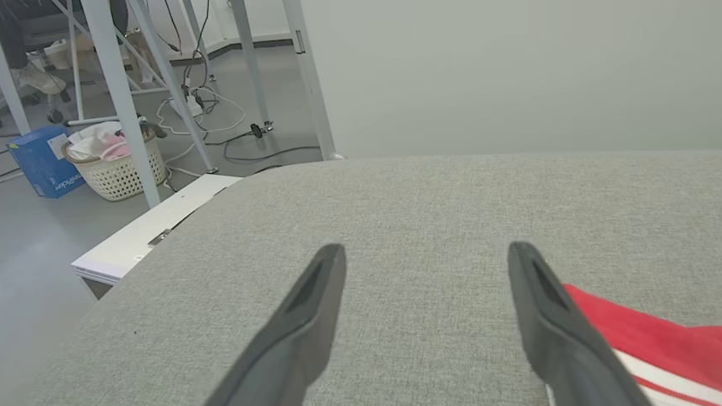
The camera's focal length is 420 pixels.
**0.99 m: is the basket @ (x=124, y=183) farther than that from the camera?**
Yes

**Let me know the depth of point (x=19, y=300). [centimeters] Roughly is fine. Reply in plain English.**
In camera coordinates, point (x=19, y=300) has a depth of 110 cm.

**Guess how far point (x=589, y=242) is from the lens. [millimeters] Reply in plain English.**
The depth of point (x=589, y=242) is 270 mm.

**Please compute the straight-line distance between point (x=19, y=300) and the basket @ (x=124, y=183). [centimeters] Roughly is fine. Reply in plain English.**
Measured in 3D, the distance from point (x=19, y=300) to the basket @ (x=124, y=183) is 43 cm.

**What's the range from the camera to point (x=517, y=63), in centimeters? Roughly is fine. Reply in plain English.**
Seen from the camera, point (x=517, y=63) lies at a depth of 58 cm.

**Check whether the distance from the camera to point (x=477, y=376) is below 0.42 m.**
Yes

